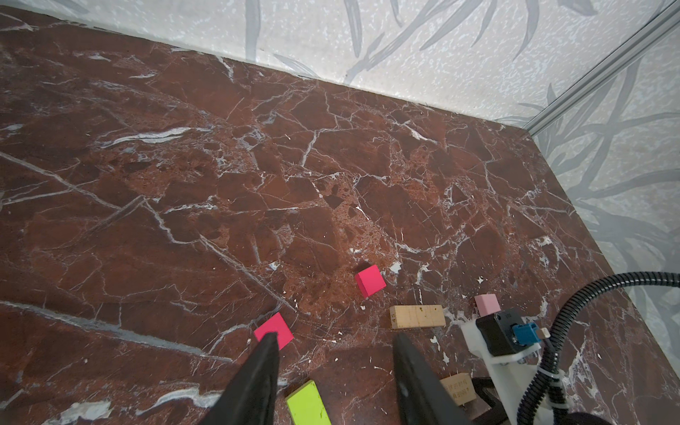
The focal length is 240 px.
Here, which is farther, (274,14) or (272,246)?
(274,14)

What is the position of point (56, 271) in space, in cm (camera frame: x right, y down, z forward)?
(-26.8, 5.3, 22.6)

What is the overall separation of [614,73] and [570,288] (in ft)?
1.700

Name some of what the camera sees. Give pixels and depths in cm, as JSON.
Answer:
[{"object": "red cube", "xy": [279, 325], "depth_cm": 25.3}, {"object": "lime-green bar", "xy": [307, 404], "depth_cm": 23.1}]

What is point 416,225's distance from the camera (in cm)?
40.0

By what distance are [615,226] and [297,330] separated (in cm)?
77.9

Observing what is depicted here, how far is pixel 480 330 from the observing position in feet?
0.732

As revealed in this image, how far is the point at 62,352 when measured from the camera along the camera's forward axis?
204 millimetres

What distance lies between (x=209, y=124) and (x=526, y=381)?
46.6 cm

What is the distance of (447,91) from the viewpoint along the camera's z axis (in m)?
0.601

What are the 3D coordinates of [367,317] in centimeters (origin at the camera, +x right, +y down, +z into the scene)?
(3.7, 12.6, 30.4)

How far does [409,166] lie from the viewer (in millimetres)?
460

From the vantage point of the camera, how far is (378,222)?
376mm

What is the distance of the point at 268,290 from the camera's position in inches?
11.01

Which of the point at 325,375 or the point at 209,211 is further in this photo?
the point at 209,211

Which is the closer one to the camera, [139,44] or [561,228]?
[139,44]

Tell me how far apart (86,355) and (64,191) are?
0.165 meters

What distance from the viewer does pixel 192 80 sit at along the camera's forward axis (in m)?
0.380
